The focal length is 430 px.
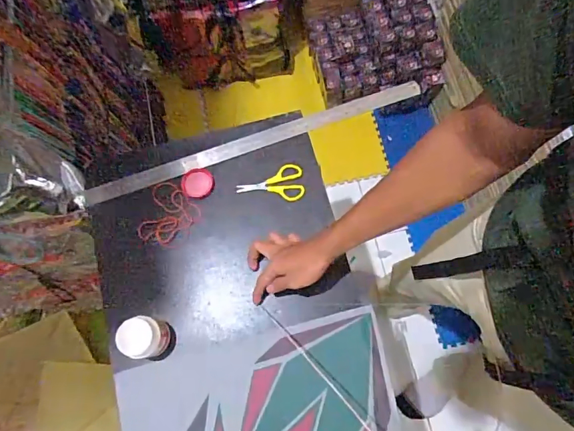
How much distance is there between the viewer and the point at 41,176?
0.687 m

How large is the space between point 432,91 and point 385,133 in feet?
0.692

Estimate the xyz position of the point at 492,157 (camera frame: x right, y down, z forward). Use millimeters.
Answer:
(210, -59, 430)

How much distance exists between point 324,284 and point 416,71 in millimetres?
993

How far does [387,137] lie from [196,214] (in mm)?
972

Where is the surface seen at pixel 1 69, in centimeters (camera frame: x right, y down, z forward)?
(-44.8, -22.9, 67.7)

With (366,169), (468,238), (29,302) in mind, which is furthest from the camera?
(366,169)

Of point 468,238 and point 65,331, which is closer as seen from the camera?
point 468,238

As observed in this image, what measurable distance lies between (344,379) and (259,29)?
1120 mm

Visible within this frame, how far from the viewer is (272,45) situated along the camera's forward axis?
4.739 feet

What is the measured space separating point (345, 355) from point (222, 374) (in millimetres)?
191

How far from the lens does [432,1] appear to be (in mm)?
1329

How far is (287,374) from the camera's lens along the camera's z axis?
65.6 cm

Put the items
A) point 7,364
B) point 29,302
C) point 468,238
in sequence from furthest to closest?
point 7,364, point 29,302, point 468,238

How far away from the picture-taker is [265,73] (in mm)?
1564

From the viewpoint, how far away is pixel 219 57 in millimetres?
1442

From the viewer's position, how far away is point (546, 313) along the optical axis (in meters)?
0.418

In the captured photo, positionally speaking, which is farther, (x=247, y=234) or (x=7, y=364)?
(x=7, y=364)

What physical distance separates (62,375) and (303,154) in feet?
3.637

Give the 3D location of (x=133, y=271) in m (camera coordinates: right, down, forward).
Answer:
(-0.252, 0.091, 0.707)

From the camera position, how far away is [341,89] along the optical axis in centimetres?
148.3

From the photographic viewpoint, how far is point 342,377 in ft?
2.141

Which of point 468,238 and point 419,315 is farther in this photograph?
point 419,315
